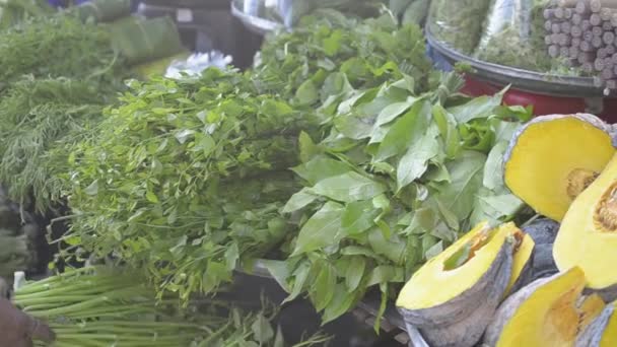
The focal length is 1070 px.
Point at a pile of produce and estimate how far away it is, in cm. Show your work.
Pixel: (187, 180)
Edge pixels: (71, 243), (302, 113)
Size in pixels = √((302 - 71)² + (243 - 113)²) = 265 px
Physical size ≈ 43.7 cm
Distance = focal length × physical size / size in pixels = 1070 × 43.7 / 265 = 176.4 cm
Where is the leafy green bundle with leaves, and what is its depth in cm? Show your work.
Pixel: (393, 190)
Edge pixels: (285, 287), (500, 94)
Size in pixels = √((500 - 285)² + (287 - 94)²) = 289 px
Physical size ≈ 46.0 cm
Distance = focal length × physical size / size in pixels = 1070 × 46.0 / 289 = 170.3 cm
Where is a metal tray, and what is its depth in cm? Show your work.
Pixel: (520, 75)
Edge pixels: (428, 43), (603, 95)
Size in pixels = √((603 - 428)² + (95 - 43)²) = 183 px
Physical size ≈ 33.9 cm
Distance = focal length × physical size / size in pixels = 1070 × 33.9 / 183 = 198.2 cm
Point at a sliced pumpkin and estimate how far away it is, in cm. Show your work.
Pixel: (556, 160)
Edge pixels: (515, 194), (605, 123)
Size in pixels = √((605 - 515)² + (194 - 123)²) = 115 px
Physical size ≈ 16.3 cm
Distance = focal length × physical size / size in pixels = 1070 × 16.3 / 115 = 151.7 cm
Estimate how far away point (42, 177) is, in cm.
204.3
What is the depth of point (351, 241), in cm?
168.0
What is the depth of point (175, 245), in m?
1.738
